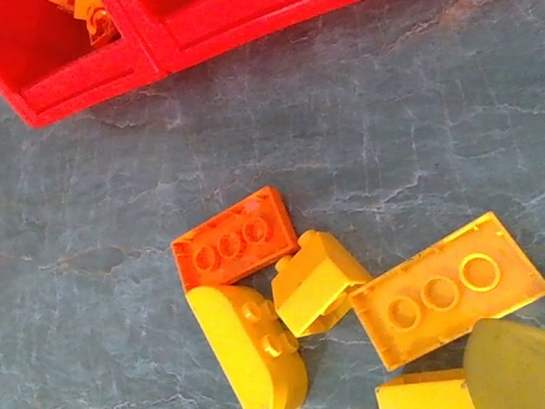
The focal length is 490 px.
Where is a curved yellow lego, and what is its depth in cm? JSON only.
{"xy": [255, 350], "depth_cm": 19.8}
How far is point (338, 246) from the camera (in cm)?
21.2
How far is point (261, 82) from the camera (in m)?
0.262
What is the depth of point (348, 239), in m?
0.218
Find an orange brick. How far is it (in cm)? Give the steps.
Position in the image: (477, 274)
Edge pixels: (369, 335), (521, 250)
Apparent size = sqrt((521 - 369)^2 + (335 - 250)^2) = 174 px
Real size: about 6.3 cm
Distance = focal length * real size / apparent size = 490 * 6.3 / 174 = 17.7 cm
